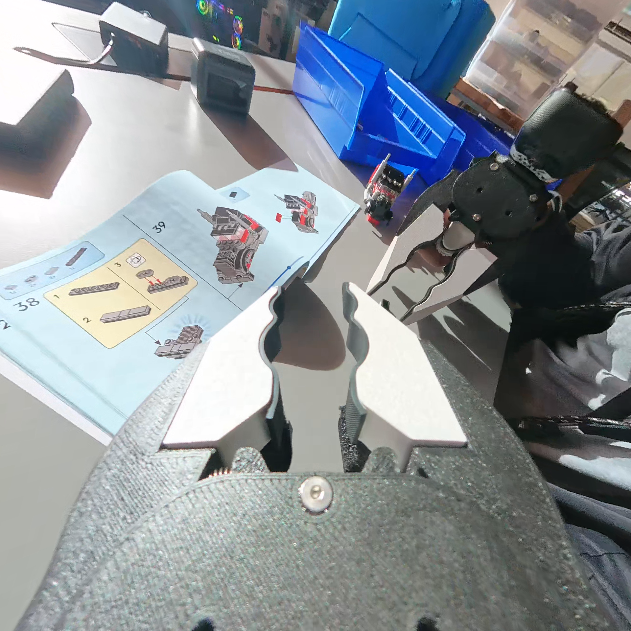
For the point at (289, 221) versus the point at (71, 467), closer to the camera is the point at (71, 467).
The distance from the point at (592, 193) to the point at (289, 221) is 2500 mm.
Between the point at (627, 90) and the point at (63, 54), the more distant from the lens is the point at (627, 90).
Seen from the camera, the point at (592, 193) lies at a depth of 1775 mm.
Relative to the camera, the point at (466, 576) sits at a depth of 41 mm.
